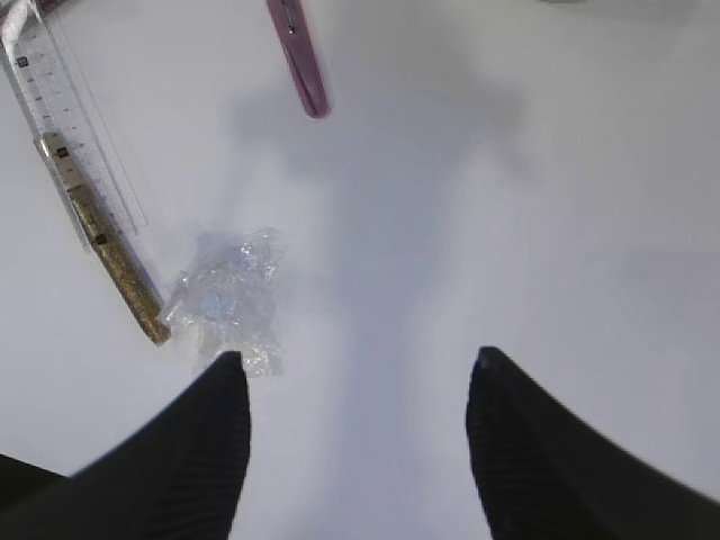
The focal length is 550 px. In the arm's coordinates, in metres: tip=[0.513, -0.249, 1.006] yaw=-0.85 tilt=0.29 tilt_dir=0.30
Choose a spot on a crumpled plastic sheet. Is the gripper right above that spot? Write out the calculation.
Crumpled plastic sheet: at (225, 296)
Spot straight below the gripper: (307, 232)
Error right in the picture ≈ -0.049 m
Error up in the picture ≈ -0.036 m
Picture right, in the arm's axes = (cos(yaw), sin(yaw)) = (cos(-0.85), sin(-0.85)) = (0.660, -0.751)
Picture up, in the arm's axes = (-sin(yaw), cos(yaw)) = (0.751, 0.660)
Move = error right · picture right + error up · picture up = -0.049 · (0.660, -0.751) + (-0.036) · (0.751, 0.660) = (-0.059, 0.013) m
New position = tip + move = (0.513, -0.249) + (-0.059, 0.013) = (0.454, -0.236) m
Length of the move = √((-0.059)² + 0.013²) = 0.060 m
Lined up (within 0.02 m)? 0.060 ≥ 0.02, so no
